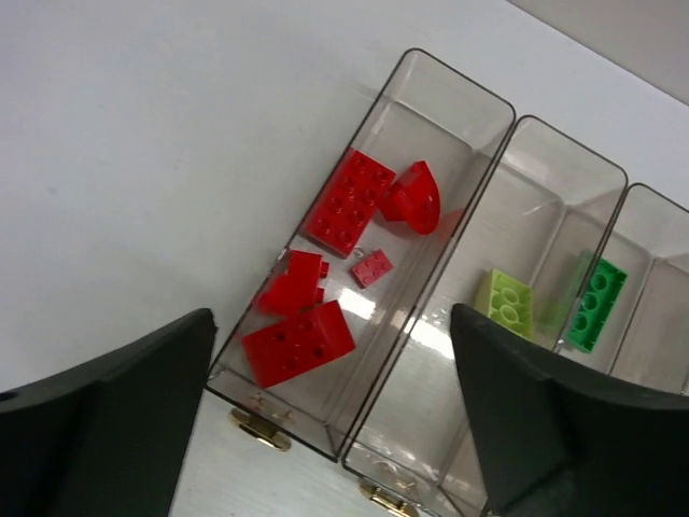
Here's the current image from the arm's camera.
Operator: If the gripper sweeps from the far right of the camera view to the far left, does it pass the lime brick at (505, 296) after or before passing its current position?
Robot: before
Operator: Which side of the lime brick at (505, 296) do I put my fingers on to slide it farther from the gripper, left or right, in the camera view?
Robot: left
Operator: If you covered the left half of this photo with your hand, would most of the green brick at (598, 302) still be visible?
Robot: yes
